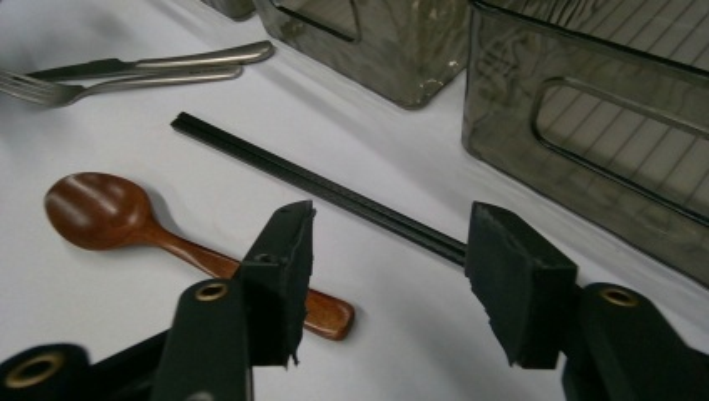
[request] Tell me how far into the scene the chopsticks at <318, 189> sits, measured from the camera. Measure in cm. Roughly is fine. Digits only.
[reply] 18
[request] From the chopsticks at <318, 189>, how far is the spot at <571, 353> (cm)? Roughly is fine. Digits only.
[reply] 13
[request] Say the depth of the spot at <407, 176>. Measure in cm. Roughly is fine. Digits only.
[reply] 18
